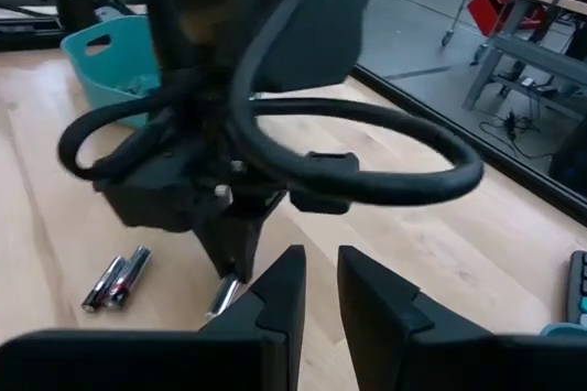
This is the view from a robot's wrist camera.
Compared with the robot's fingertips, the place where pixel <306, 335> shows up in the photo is lower.
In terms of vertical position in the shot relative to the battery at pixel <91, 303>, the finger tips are further up.
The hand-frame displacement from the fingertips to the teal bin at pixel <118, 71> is 22.7 cm left, 4.5 cm up and 37.8 cm forward.
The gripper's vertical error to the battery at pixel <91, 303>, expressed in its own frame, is 9.9 cm down.
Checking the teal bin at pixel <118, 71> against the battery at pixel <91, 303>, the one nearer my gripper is the battery.
